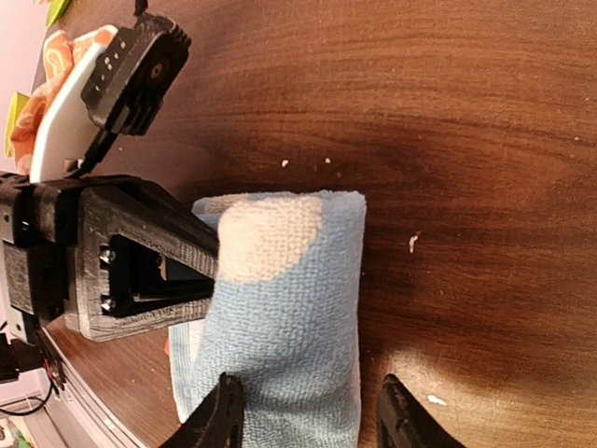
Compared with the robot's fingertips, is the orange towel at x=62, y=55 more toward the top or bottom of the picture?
top
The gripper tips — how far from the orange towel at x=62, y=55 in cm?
44.9
